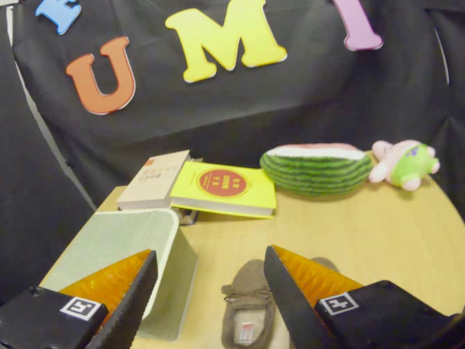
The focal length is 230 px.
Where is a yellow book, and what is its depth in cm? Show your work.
Location: (226, 189)
Edges: (175, 183), (275, 195)
Size in the image = sqrt((275 - 175)^2 + (195 - 183)^2) = 101 px
Actual size: about 26.9 cm
Depth = focal length * actual size / size in the image = 230 * 26.9 / 101 = 61.3 cm
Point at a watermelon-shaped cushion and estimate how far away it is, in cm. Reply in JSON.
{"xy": [309, 168], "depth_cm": 50.3}
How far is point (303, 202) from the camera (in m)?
0.562
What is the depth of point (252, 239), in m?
0.499
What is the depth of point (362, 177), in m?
0.476
